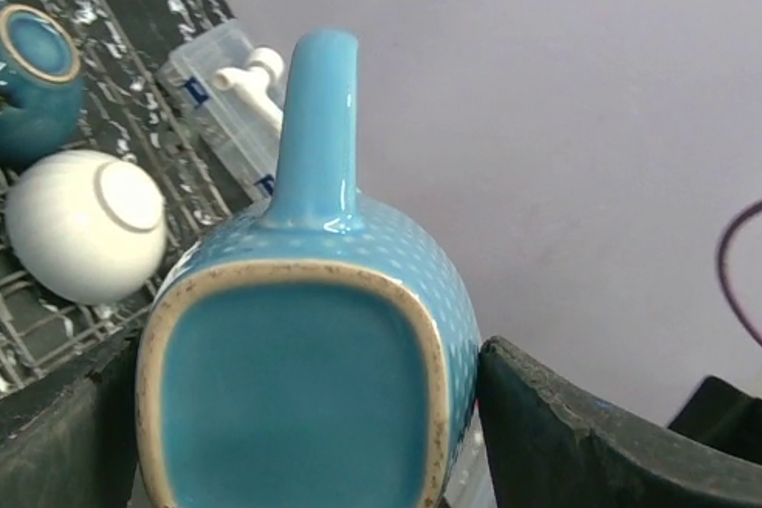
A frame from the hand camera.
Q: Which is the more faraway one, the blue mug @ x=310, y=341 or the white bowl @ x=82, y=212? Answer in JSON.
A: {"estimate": "white bowl"}
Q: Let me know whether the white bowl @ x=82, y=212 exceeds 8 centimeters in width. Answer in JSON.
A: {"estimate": true}
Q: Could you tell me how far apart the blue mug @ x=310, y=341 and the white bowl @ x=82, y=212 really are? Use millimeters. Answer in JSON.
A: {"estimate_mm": 381}
